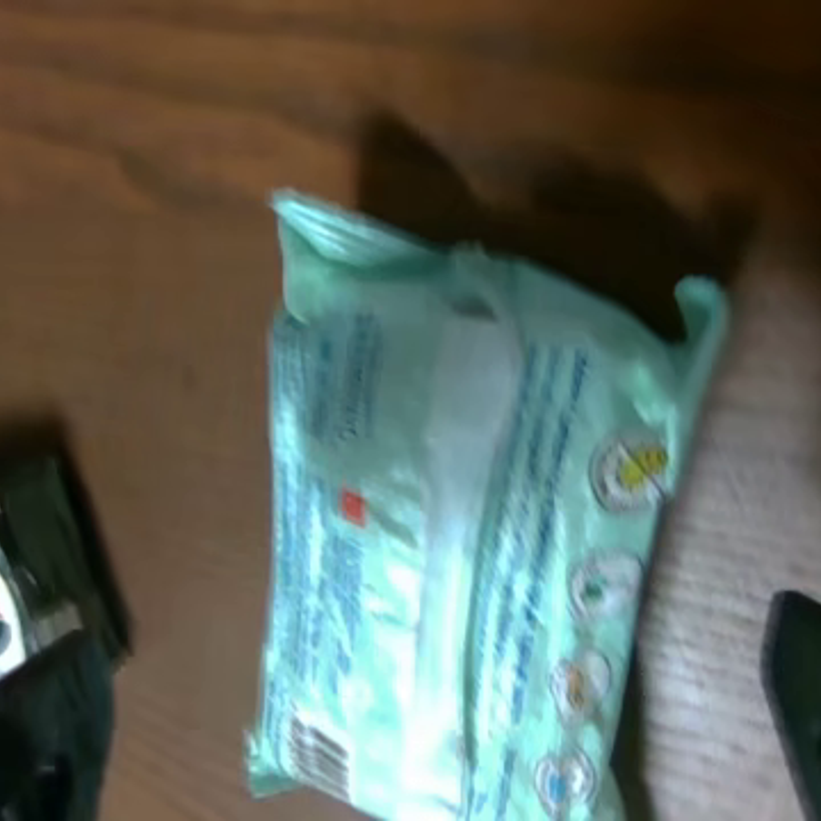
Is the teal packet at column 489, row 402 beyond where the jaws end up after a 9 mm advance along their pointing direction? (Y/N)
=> Y
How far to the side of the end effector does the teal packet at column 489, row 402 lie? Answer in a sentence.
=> The TCP must translate sideways to align with the teal packet at column 489, row 402, by 10 mm to the right.
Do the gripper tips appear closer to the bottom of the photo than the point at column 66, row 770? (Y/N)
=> N.
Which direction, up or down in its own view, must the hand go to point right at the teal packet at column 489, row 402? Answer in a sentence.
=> Aiming the end effector at the teal packet at column 489, row 402 requires, in the camera image, a move up.
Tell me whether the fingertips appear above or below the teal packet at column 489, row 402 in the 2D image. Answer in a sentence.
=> The fingertips appear below the teal packet at column 489, row 402 in the 2D image.
